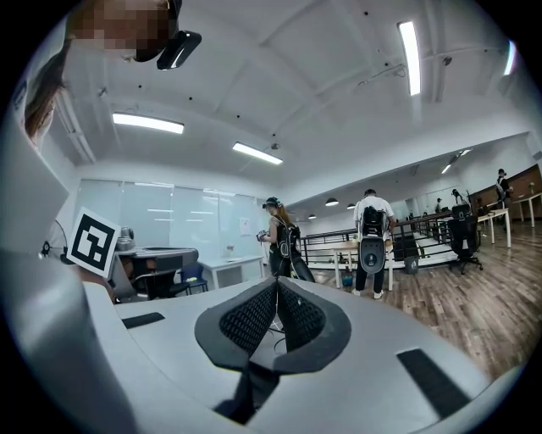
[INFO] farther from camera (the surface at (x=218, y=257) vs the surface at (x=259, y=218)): the surface at (x=259, y=218)
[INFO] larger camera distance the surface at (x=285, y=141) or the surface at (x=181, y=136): the surface at (x=285, y=141)
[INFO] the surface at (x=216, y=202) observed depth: 9.5 ft
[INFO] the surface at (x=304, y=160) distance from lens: 12.2 ft
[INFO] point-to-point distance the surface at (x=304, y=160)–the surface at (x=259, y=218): 7.3 ft
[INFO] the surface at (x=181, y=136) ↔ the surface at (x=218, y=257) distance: 9.6 ft
